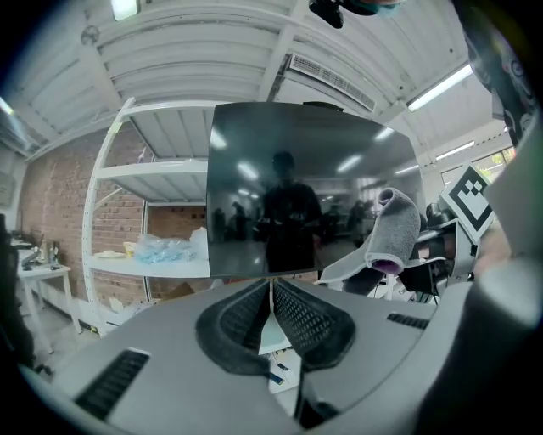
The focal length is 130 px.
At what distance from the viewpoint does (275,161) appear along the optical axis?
0.46m

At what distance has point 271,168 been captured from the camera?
17.85 inches

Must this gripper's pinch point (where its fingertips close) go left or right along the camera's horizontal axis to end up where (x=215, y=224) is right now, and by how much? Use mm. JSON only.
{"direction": "left", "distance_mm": 199}

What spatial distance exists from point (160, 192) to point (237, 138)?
0.73m

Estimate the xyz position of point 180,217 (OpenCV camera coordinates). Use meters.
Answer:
(-0.834, 0.025, 1.031)

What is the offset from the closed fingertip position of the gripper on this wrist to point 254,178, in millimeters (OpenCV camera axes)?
(-70, -183, 335)

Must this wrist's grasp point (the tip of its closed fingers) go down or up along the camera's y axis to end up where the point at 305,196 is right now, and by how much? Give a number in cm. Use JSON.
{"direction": "up", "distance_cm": 12.2}

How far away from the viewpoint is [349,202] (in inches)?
18.87

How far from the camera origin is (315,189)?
466 mm

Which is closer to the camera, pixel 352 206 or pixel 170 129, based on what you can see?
pixel 352 206

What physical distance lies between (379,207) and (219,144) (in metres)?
0.75

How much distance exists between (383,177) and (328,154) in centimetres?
31.9

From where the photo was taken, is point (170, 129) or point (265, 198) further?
point (170, 129)

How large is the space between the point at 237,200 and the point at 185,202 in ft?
2.76

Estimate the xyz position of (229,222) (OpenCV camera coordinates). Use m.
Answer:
(-0.144, 0.024, 0.427)

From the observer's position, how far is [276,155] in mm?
458

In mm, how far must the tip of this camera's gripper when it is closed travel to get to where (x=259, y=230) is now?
332

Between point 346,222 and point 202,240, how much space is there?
2.224 ft

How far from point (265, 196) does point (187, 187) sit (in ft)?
1.95

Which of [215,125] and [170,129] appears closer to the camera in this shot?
[215,125]

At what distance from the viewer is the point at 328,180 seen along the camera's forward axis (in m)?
0.47

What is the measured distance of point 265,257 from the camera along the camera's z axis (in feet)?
1.43

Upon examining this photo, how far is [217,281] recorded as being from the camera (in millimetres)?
529

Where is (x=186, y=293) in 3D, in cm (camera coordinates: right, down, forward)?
(-52.0, 47.9, 62.6)

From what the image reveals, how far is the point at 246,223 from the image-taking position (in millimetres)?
434
